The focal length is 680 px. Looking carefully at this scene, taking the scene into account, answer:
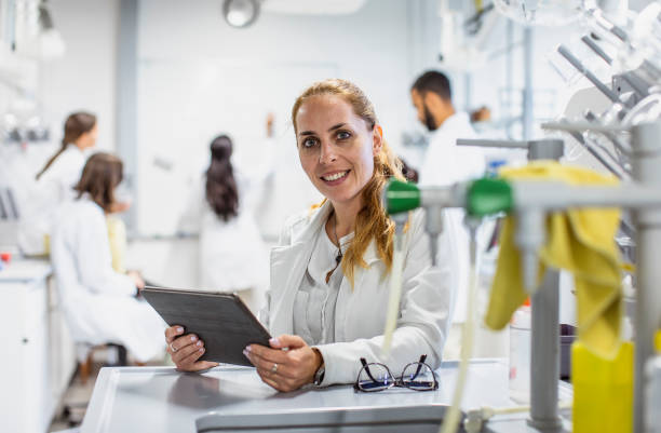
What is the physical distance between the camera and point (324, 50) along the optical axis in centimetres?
457

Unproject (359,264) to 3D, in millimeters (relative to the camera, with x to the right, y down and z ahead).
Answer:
(56, 94, 1352)

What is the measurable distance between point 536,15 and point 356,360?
2.36 feet

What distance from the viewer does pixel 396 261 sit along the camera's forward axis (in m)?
0.70

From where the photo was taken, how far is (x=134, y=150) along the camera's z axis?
14.4 ft

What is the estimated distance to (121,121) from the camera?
434cm

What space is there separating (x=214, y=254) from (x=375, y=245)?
2877 millimetres

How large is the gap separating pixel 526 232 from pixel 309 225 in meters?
0.96

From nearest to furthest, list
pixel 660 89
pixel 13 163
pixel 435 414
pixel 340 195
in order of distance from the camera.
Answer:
pixel 660 89 → pixel 435 414 → pixel 340 195 → pixel 13 163

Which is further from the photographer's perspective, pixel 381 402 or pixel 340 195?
pixel 340 195

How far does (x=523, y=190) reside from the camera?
557 mm

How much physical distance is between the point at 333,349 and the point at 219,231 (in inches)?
120

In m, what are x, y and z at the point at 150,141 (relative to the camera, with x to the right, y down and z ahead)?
(-1.16, -0.48, 4.42)

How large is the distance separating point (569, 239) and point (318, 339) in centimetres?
89

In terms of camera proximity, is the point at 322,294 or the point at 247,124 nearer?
the point at 322,294

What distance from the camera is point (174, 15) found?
4426 millimetres

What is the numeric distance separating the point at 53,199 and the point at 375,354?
2.79 meters

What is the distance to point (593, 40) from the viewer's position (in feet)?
3.64

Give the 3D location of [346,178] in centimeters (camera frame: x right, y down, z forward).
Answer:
(3, -8, 142)

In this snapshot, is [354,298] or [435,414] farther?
[354,298]

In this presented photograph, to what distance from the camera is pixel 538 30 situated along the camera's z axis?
3102mm

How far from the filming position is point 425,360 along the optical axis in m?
1.16

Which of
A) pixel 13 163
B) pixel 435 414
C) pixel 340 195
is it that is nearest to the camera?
pixel 435 414
